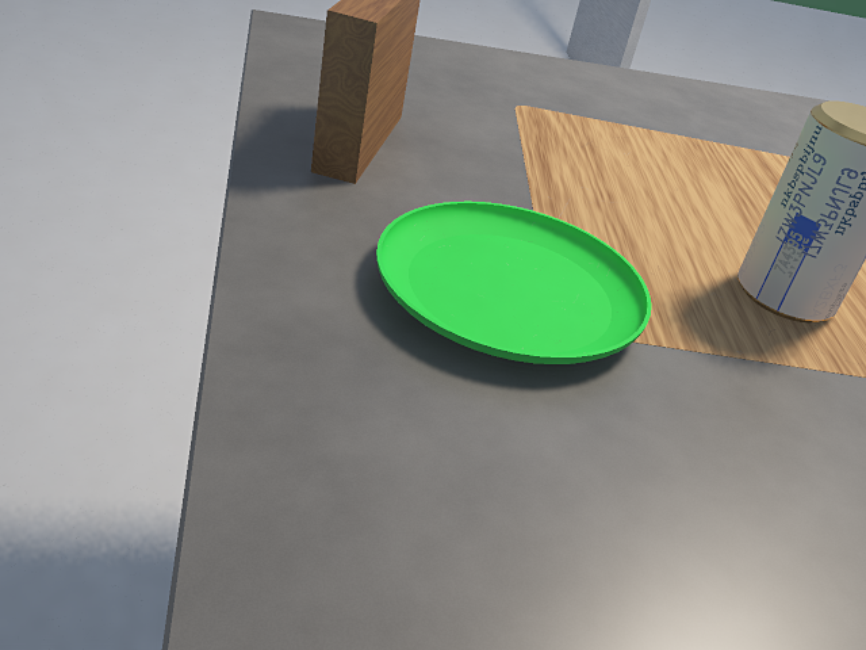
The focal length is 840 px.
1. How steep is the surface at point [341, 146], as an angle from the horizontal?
90°.
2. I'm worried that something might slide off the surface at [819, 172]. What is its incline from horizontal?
90°.
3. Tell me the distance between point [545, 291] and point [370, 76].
0.17 metres.
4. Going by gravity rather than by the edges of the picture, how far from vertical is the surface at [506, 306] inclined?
90°.
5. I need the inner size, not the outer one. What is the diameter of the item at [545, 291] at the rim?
0.15 metres.
